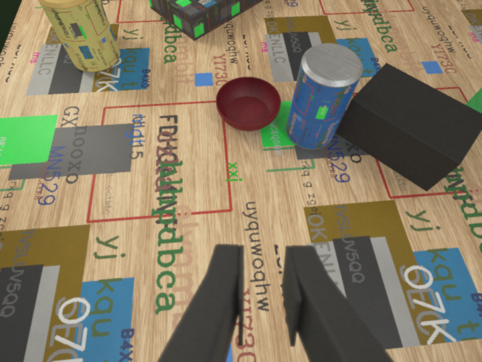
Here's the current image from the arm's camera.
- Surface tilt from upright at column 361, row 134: 0 deg
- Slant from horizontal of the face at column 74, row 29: 90 deg
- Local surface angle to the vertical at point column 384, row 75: 90 deg
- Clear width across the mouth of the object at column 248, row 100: 0.09 m
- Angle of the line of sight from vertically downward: 28 deg
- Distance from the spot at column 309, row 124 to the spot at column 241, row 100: 0.12 m
